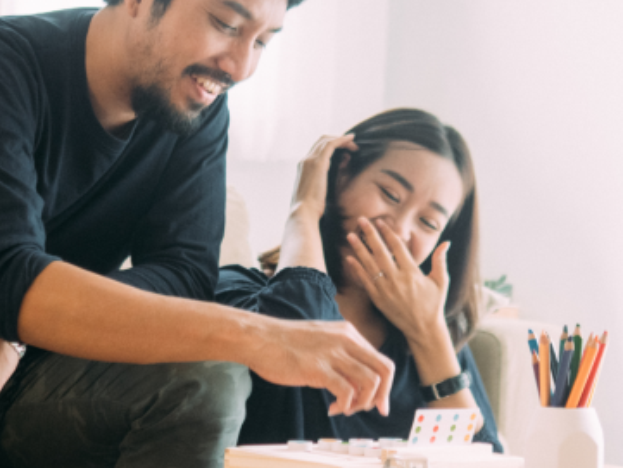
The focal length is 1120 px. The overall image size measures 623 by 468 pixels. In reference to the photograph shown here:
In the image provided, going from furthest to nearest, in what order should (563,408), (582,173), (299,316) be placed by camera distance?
(582,173) → (299,316) → (563,408)

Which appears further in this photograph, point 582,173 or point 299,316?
point 582,173

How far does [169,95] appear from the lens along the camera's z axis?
1451 mm

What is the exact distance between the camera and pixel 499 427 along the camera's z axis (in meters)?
1.90

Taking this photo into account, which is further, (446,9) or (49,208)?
(446,9)

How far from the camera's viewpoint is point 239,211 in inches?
88.4

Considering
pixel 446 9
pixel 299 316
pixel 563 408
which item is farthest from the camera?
pixel 446 9

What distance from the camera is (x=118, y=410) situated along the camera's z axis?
137 centimetres

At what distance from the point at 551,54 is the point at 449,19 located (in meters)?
0.44

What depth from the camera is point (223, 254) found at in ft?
7.01

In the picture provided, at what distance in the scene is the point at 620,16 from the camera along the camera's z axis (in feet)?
8.80

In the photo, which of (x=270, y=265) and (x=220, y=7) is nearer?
(x=220, y=7)

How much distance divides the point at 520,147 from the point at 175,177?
5.24ft

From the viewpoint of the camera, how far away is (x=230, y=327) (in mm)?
1092

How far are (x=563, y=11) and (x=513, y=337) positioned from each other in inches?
48.3

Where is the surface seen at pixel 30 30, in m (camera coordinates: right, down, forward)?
(-0.36, -0.26, 1.47)

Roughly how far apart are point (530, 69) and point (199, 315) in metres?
2.05

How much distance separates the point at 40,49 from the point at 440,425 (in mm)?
725

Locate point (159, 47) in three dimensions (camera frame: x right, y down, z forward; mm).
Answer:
(-192, -236, 1436)

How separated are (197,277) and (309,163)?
0.24 metres

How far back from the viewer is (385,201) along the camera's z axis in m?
1.61

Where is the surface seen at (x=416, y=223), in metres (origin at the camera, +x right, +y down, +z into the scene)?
(0.15, -0.01, 1.60)

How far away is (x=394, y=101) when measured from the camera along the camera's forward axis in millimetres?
3409
